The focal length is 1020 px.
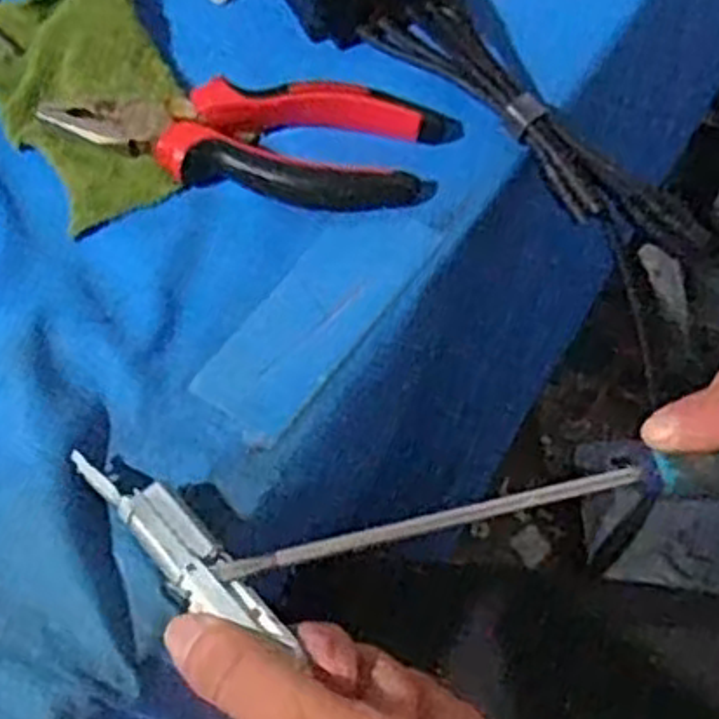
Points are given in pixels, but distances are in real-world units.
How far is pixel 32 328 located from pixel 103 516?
0.080 metres

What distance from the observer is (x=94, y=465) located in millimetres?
365

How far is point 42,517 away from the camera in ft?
1.148

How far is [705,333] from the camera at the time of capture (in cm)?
97.2

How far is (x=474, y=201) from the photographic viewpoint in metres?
0.421

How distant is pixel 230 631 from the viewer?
12.49 inches

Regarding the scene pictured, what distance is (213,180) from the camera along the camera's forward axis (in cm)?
42.0

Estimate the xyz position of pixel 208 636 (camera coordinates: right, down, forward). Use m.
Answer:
(-0.047, 0.085, 0.315)

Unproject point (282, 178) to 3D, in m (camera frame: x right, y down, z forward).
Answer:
(-0.031, -0.073, 0.414)

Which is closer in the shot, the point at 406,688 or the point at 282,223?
the point at 406,688

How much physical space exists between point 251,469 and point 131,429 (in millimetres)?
47

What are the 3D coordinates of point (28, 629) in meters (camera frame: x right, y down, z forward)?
(-0.111, 0.091, 0.342)

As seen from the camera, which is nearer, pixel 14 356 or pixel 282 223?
pixel 14 356

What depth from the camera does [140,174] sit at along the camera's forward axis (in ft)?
1.384

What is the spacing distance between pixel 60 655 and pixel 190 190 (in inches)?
7.51

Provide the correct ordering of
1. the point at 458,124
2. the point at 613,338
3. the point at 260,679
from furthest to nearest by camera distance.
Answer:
the point at 613,338
the point at 458,124
the point at 260,679

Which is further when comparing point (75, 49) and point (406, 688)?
point (75, 49)

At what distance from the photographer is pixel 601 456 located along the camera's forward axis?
98.5 centimetres

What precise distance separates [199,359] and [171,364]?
0.035 ft

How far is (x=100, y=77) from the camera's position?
1.457ft

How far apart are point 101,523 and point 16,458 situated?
1.52 inches

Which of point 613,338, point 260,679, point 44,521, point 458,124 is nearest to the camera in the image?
point 260,679
